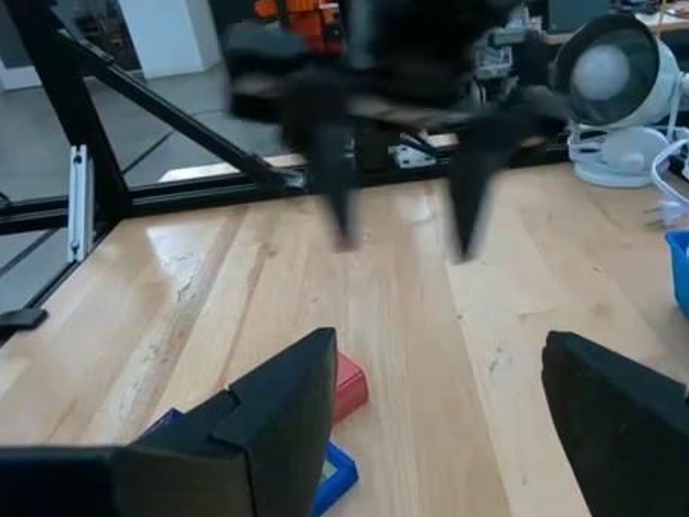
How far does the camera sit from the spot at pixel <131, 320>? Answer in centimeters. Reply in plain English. In this image, the depth of the spot at pixel <131, 320> is roughly 48.9 cm.
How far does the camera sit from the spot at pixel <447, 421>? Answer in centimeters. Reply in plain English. In this image, the depth of the spot at pixel <447, 421> is roughly 31.8 cm.
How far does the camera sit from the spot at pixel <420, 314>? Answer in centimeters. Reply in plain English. In this image, the depth of the spot at pixel <420, 314> is roughly 41.8 cm.
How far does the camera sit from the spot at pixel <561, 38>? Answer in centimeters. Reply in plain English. In this image, the depth of the spot at pixel <561, 38> is roughly 196.6 cm.
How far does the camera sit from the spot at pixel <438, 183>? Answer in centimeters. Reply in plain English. In this image, the depth of the spot at pixel <438, 183> is roughly 64.9 cm.
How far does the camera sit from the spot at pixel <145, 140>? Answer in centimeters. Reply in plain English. In this image, the depth of the spot at pixel <145, 140> is roughly 376.6 cm.
